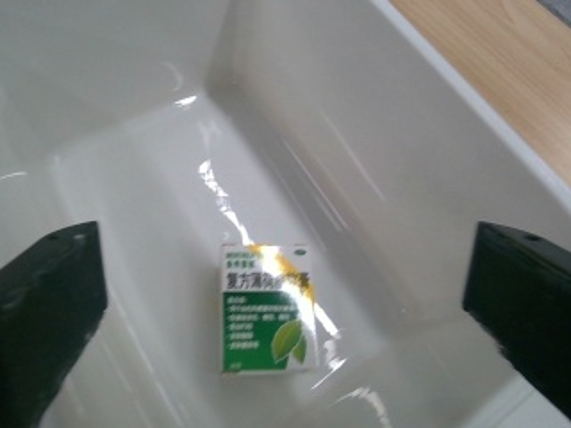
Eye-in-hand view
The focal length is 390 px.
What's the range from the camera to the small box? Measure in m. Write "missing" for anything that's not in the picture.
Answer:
0.205 m
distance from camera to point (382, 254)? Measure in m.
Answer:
0.262 m
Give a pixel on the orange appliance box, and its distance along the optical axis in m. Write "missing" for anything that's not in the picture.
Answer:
missing
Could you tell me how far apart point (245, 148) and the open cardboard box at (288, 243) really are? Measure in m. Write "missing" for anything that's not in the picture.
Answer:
missing
